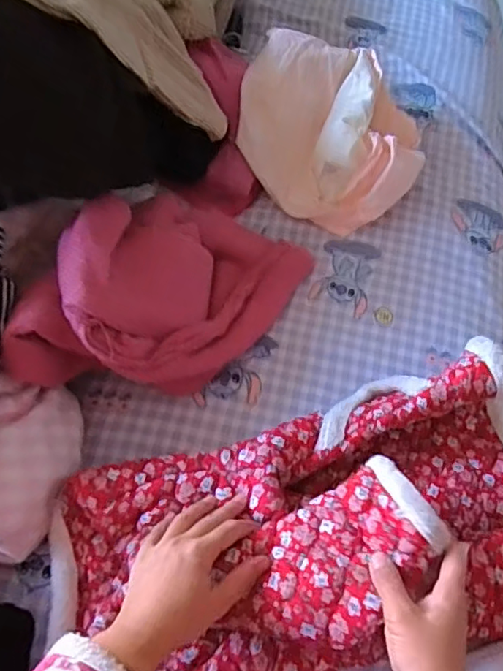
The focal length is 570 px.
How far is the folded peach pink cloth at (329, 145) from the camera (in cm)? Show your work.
Edge pixels: (327, 42), (327, 231)
Physical size ~ 27.9 cm
Size in the image = 231 - 42 = 189 px
Depth = focal length * physical size / size in the image = 570 * 27.9 / 189 = 84.1 cm
